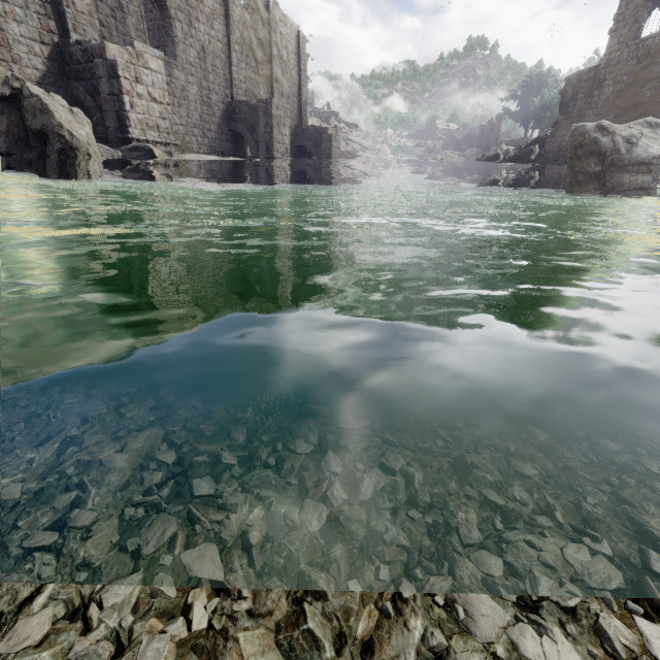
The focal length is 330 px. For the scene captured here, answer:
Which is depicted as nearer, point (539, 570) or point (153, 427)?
point (539, 570)

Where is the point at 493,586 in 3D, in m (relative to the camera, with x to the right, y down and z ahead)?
(0.74, 1.15, 1.49)

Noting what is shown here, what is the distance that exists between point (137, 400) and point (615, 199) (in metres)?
13.8

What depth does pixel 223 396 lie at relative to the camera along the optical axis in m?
2.54

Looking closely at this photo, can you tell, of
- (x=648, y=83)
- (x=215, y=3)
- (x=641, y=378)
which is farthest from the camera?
(x=648, y=83)

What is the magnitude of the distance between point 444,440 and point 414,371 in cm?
86

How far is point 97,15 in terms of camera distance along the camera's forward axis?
1305 cm

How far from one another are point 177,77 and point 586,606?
74.7ft

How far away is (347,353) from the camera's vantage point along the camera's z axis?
10.7 feet

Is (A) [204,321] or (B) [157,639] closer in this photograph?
(B) [157,639]

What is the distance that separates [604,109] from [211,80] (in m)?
26.9

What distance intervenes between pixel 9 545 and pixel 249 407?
124cm

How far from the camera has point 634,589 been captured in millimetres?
1508

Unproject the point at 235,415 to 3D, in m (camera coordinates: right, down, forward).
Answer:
(-0.68, 0.61, 2.37)

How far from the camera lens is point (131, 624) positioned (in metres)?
1.28

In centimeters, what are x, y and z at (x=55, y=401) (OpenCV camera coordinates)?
(-191, 50, 229)

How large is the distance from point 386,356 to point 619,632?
89.0 inches

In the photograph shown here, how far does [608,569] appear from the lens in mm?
1555

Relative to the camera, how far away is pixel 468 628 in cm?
134

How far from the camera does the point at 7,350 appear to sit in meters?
2.73

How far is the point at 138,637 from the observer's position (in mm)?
1251

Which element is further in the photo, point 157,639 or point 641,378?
point 641,378

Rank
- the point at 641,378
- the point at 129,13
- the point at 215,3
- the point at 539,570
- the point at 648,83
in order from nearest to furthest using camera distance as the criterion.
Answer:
the point at 539,570 < the point at 641,378 < the point at 129,13 < the point at 215,3 < the point at 648,83
